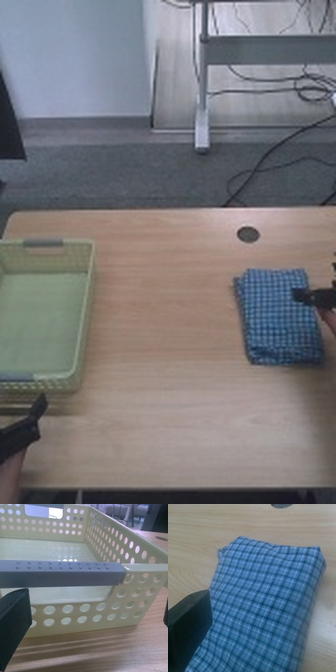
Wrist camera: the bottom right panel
please estimate depth for the cloth located at [283, 626]
Options: 0.131 metres | 0.199 metres
0.131 metres
Looking at this photo, is the spot at [334, 589] or the spot at [173, 594] farther from where the picture was taken?
Options: the spot at [334, 589] | the spot at [173, 594]
the spot at [173, 594]
Please verify whether the lens is less than 0.18 metres from the spot at [206, 532].
Options: No | Yes
No
